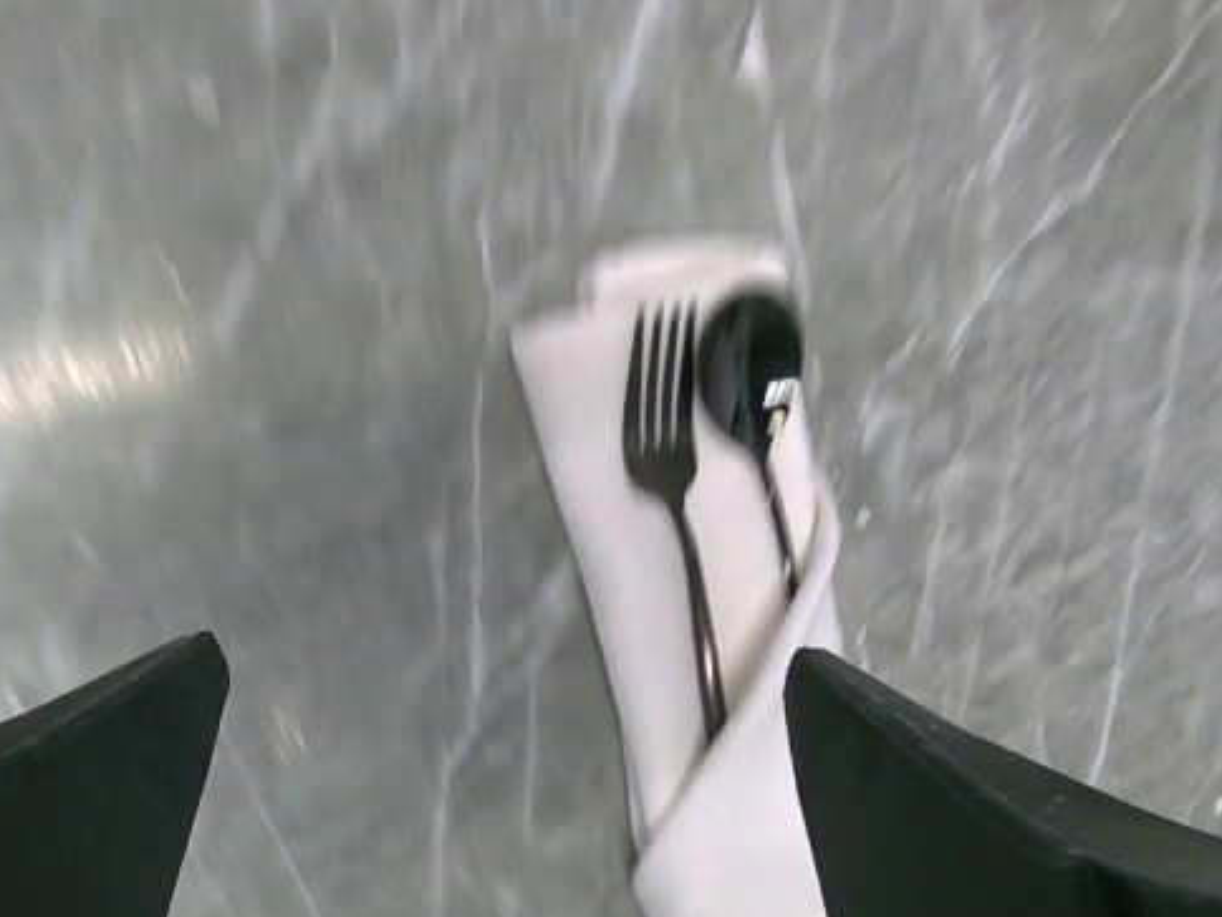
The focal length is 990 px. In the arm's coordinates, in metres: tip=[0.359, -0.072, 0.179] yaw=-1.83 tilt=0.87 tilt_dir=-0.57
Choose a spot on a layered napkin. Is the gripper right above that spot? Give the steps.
Layered napkin: at (725, 877)
Spot straight below the gripper: (346, 573)
Error right in the image ≈ 0.122 m
Error up in the image ≈ -0.103 m
Image right, in the arm's axes = (cos(yaw), sin(yaw)) = (cos(-1.83), sin(-1.83)) = (-0.256, -0.967)
Image up, in the arm's axes = (-sin(yaw), cos(yaw)) = (0.967, -0.256)
Move = error right × image right + error up × image up = 0.122 × (-0.256, -0.967) + (-0.103) × (0.967, -0.256) = (-0.131, -0.092) m
Target = tip + move = (0.359, -0.072) + (-0.131, -0.092) = (0.228, -0.164) m
Distance to move = √((-0.131)² + (-0.092)²) = 0.160 m
Lined up (within 0.02 m)? 0.160 ≥ 0.02, so no
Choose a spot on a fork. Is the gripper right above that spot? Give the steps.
Fork: at (657, 415)
Spot straight below the gripper: (346, 573)
Error right in the image ≈ 0.096 m
Error up in the image ≈ 0.049 m
Image right, in the arm's axes = (cos(yaw), sin(yaw)) = (cos(-1.83), sin(-1.83)) = (-0.256, -0.967)
Image up, in the arm's axes = (-sin(yaw), cos(yaw)) = (0.967, -0.256)
Move = error right × image right + error up × image up = 0.096 × (-0.256, -0.967) + 0.049 × (0.967, -0.256) = (0.023, -0.105) m
Target = tip + move = (0.359, -0.072) + (0.023, -0.105) = (0.382, -0.177) m
Distance to move = √(0.023² + (-0.105)²) = 0.107 m
Lined up (within 0.02 m)? 0.107 ≥ 0.02, so no
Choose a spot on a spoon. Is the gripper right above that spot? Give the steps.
Spoon: at (753, 334)
Spot straight below the gripper: (346, 573)
Error right in the image ≈ 0.121 m
Error up in the image ≈ 0.074 m
Image right, in the arm's axes = (cos(yaw), sin(yaw)) = (cos(-1.83), sin(-1.83)) = (-0.256, -0.967)
Image up, in the arm's axes = (-sin(yaw), cos(yaw)) = (0.967, -0.256)
Move = error right × image right + error up × image up = 0.121 × (-0.256, -0.967) + 0.074 × (0.967, -0.256) = (0.041, -0.136) m
Target = tip + move = (0.359, -0.072) + (0.041, -0.136) = (0.400, -0.208) m
Distance to move = √(0.041² + (-0.136)²) = 0.142 m
Lined up (within 0.02 m)? 0.142 ≥ 0.02, so no
